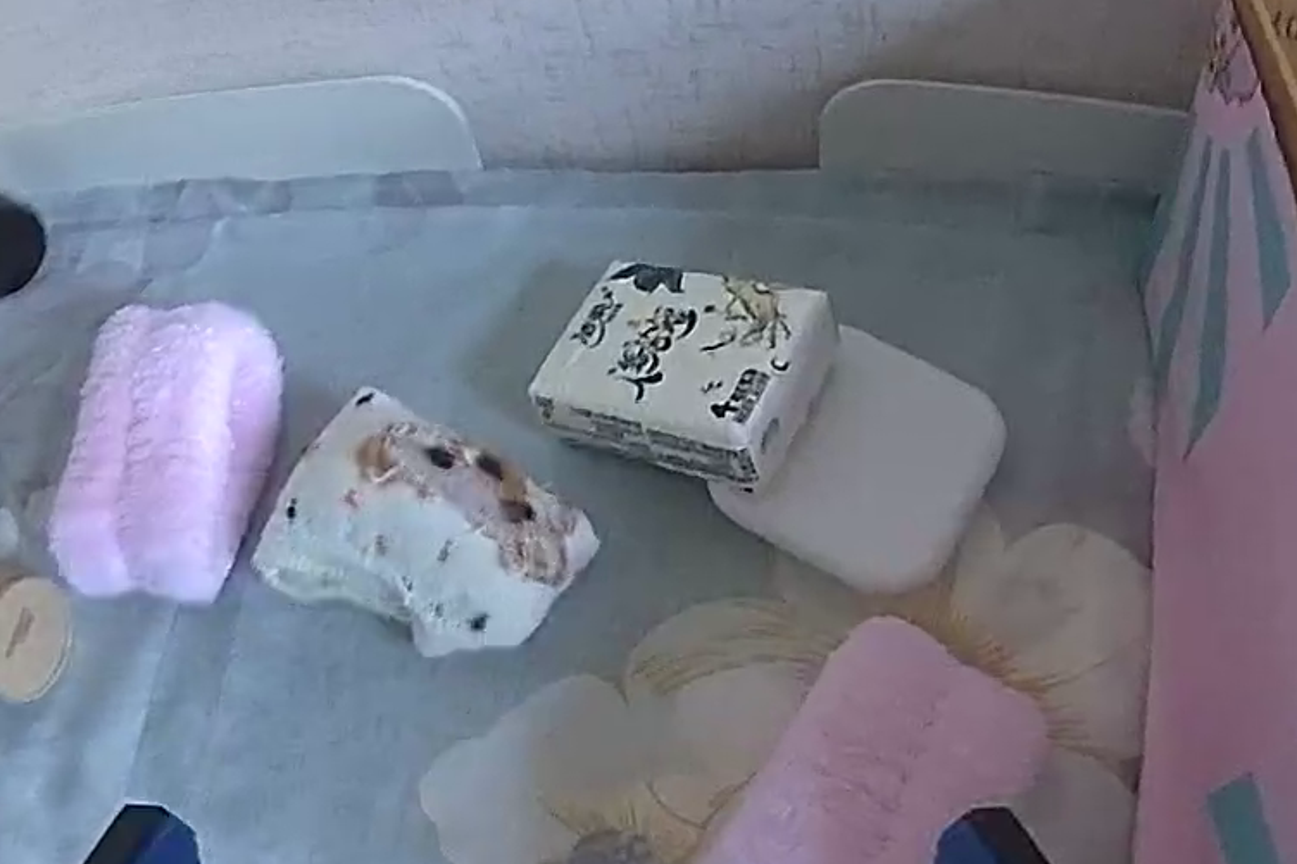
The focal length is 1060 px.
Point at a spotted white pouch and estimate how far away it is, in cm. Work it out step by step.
Pixel: (435, 523)
Edges: (291, 470), (549, 611)
Size in the image = √((549 − 291)² + (611 − 470)²) = 294 px
Physical size ≈ 6.8 cm
Depth = focal length × physical size ÷ size in the image = 1060 × 6.8 ÷ 294 = 24.5 cm
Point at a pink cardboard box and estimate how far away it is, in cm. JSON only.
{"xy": [1277, 675], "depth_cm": 14.7}
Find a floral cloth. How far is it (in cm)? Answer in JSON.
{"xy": [382, 742], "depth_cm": 24.1}
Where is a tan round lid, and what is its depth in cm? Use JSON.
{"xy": [6, 637], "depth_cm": 24.6}
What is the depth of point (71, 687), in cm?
26.3
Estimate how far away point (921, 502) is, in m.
0.230
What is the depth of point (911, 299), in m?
0.262
